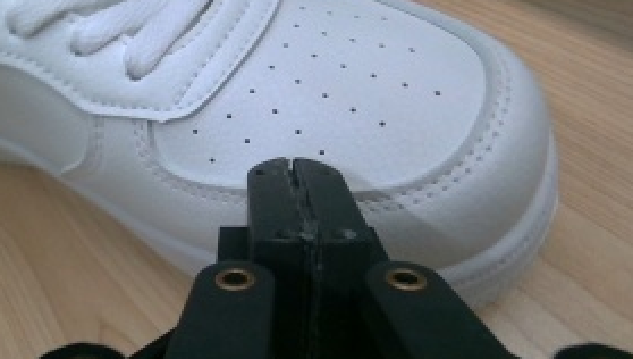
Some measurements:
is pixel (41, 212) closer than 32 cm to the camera Yes
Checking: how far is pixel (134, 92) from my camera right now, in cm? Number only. 11.2
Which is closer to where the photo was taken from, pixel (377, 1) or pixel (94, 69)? pixel (94, 69)
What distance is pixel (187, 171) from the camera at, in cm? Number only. 10.7
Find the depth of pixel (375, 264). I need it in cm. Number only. 7.4
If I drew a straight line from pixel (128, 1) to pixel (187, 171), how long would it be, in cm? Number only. 5.1
